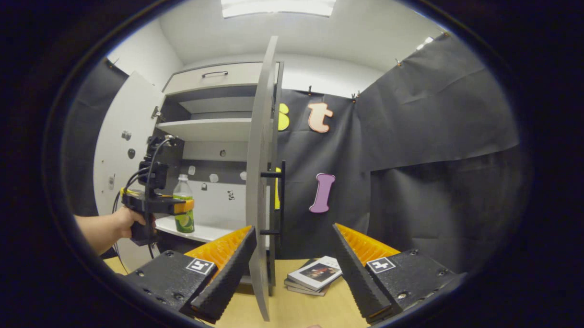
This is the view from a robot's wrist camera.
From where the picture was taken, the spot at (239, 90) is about 497mm away.
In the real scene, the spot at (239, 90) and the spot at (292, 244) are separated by 1000mm, point to point.
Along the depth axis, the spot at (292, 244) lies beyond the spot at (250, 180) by 684mm.
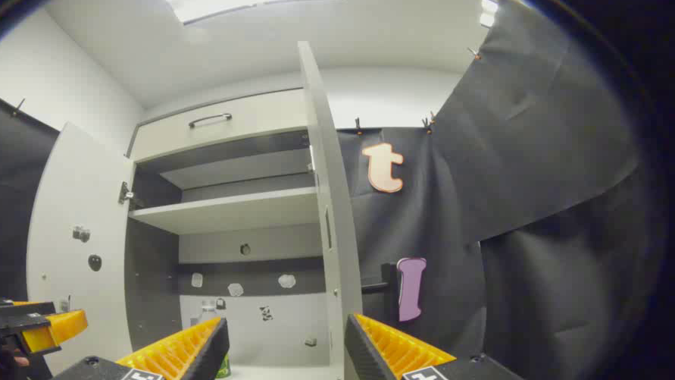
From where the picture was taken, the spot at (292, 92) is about 577mm away.
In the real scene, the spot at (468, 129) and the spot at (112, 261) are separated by 1240mm, point to point.
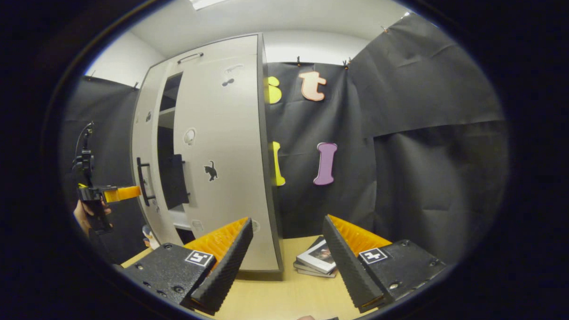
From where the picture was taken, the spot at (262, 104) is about 350mm away.
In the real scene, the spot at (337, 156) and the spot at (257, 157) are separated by 651mm, point to point.
